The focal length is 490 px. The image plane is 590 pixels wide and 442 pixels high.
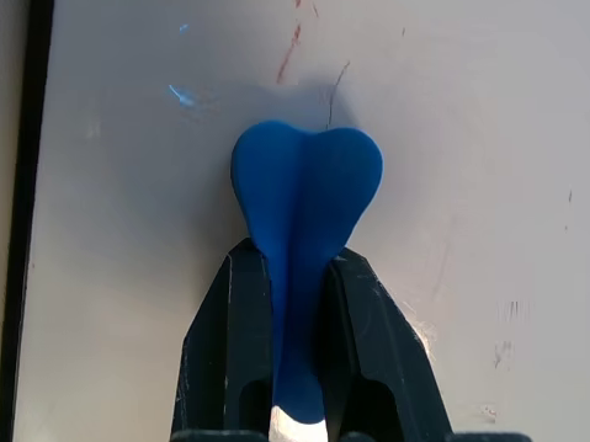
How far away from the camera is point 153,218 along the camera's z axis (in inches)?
5.38

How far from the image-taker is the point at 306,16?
13.0cm

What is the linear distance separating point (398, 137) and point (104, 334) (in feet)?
0.352

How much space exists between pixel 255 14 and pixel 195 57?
0.77 inches

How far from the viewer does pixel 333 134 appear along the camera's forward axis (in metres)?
0.113

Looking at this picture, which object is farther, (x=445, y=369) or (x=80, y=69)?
(x=445, y=369)

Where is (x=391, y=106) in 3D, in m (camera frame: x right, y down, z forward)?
(0.027, -0.033, 0.141)

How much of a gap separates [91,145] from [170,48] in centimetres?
3.3

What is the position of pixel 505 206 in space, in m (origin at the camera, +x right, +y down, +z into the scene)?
(0.065, -0.005, 0.156)

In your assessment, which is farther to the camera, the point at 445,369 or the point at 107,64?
the point at 445,369

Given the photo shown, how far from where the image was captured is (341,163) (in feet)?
0.370

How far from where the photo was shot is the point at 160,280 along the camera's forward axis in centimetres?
14.3

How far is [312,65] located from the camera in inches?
5.24

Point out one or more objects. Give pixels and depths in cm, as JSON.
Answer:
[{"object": "blue eraser", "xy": [307, 191], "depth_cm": 11.4}]

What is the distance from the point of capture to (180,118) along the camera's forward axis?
0.129m

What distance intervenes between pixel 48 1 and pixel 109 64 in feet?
0.064

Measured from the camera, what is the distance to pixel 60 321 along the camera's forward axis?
0.466 ft
